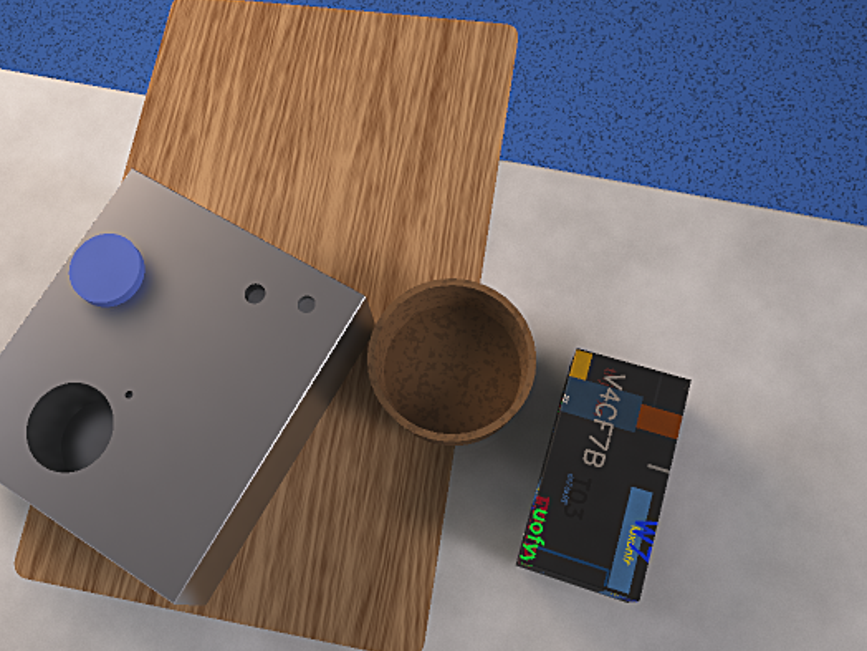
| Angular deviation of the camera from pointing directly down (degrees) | 17 |
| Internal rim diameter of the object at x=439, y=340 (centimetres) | 8.5 |
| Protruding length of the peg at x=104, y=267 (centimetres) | 0.8 |
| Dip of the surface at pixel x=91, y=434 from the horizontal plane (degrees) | 0 |
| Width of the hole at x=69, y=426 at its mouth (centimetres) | 4.9 |
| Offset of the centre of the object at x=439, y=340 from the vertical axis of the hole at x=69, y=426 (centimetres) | 21.1 |
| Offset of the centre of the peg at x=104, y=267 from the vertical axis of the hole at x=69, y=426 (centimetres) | 9.0 |
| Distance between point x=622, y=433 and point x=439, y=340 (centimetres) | 11.9 |
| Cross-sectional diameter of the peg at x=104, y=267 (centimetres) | 4.2 |
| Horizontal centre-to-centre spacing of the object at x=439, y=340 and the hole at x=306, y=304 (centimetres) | 8.2 |
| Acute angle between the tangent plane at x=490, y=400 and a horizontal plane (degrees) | 0 |
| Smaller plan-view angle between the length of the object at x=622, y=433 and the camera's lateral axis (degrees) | 73 |
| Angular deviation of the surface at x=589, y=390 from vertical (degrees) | 90 |
